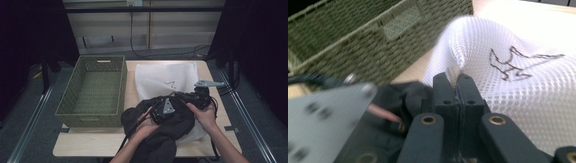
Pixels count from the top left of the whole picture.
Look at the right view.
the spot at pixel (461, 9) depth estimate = 42.7cm
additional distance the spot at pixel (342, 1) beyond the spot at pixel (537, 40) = 15.8cm
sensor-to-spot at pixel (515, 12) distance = 41.5cm
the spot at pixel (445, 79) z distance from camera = 10.6cm
